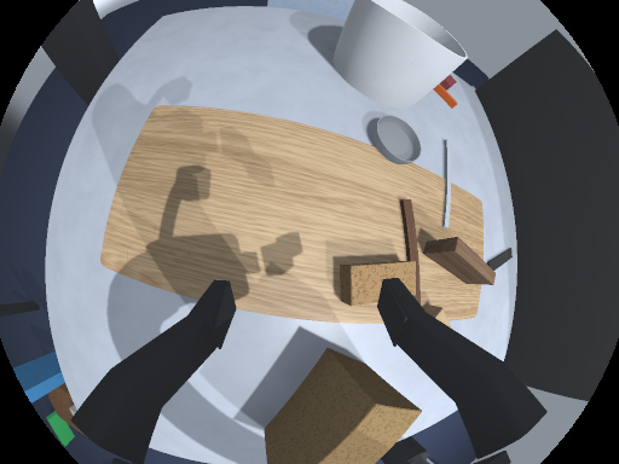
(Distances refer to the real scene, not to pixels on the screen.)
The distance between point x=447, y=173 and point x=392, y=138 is 12 centimeters.
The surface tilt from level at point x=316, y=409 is 90 deg.
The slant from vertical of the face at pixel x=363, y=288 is 90 deg.
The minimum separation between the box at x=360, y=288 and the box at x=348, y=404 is 6 centimeters.
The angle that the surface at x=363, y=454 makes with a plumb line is 90 deg.
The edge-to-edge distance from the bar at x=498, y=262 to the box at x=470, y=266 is 8 centimeters.
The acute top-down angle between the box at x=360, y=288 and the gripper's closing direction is 0 deg.
